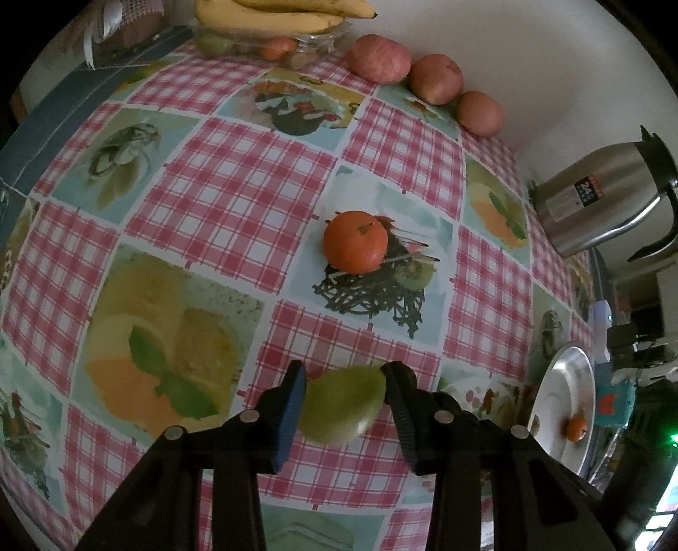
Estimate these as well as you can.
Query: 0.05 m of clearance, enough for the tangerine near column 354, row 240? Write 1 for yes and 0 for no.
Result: 1
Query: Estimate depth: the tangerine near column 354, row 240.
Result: About 0.145 m
